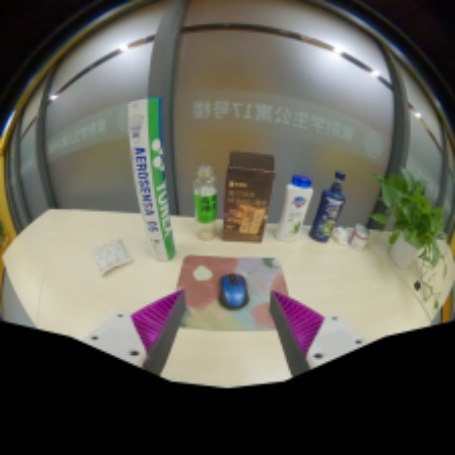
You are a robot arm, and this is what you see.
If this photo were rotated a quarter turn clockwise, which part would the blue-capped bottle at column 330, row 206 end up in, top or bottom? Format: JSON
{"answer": "bottom"}
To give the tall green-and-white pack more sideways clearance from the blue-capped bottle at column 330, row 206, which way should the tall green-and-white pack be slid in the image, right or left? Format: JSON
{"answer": "left"}
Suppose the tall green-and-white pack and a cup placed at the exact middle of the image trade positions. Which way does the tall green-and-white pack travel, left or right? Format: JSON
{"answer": "right"}
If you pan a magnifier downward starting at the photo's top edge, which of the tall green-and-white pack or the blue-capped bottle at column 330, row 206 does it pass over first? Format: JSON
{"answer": "the tall green-and-white pack"}
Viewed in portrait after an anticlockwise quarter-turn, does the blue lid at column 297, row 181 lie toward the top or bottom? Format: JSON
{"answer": "top"}
